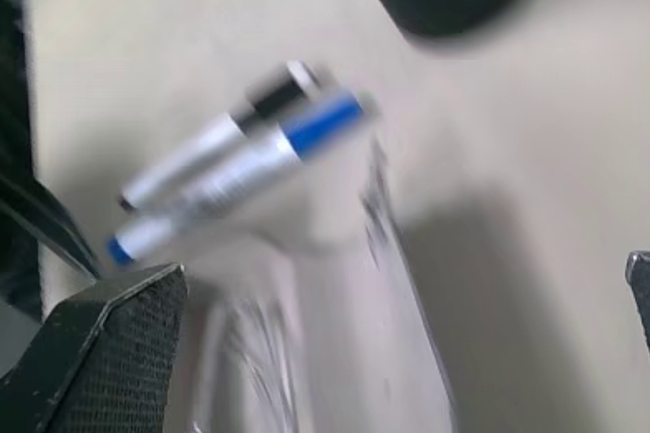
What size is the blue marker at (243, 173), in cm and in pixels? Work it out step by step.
Real span ≈ 13.2 cm
Edge pixels: (111, 256), (359, 101)
Span in the image = √((359 − 111)² + (256 − 101)²) = 292 px
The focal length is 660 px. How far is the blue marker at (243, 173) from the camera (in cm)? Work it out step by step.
Distance from the camera = focal length × real span ÷ span in the image = 660 × 13.2 ÷ 292 = 29.8 cm
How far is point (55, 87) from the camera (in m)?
0.43
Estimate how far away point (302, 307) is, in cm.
24.4
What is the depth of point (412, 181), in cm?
24.8
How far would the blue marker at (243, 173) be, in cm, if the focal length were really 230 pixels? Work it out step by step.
Distance from the camera = focal length × real span ÷ span in the image = 230 × 13.2 ÷ 292 = 10.4 cm
